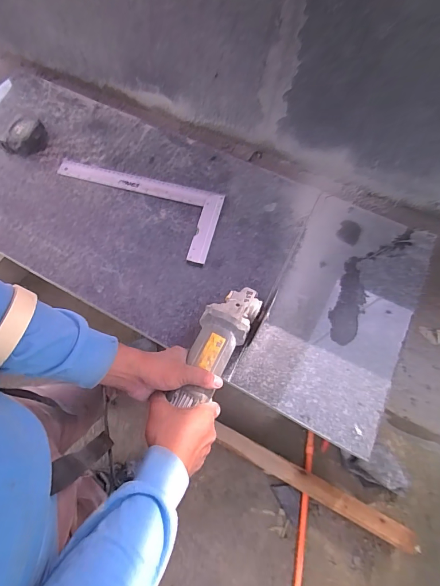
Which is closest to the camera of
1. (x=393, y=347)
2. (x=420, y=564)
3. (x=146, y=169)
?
(x=393, y=347)

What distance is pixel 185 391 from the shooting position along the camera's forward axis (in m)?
0.48

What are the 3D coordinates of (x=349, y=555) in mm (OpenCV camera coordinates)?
(387, 813, 1178)

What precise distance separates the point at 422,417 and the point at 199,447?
39.6 cm

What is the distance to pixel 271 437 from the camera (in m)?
1.28

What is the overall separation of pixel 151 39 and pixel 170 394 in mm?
670

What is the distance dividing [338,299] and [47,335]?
0.49 m

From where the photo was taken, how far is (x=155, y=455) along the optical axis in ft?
1.28

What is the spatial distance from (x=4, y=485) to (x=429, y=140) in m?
0.79

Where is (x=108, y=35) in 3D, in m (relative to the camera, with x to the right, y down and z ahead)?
(-0.238, -0.543, 0.684)

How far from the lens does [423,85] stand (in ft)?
1.90

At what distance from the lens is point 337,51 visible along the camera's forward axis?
57.0 cm

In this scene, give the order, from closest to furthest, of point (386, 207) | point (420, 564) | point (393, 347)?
point (393, 347) < point (386, 207) < point (420, 564)

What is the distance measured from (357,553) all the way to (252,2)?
146.9 cm

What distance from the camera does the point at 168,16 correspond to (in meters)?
0.62

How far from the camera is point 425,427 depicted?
24.44 inches

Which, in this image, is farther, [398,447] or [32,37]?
[398,447]

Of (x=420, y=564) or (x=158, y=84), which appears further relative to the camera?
(x=420, y=564)

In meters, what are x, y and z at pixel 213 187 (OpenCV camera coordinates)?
(-0.018, -0.222, 0.717)

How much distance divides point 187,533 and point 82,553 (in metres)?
0.92

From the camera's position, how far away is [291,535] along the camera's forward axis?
3.855ft

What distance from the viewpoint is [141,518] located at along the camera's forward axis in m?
0.34

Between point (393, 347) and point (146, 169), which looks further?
point (146, 169)
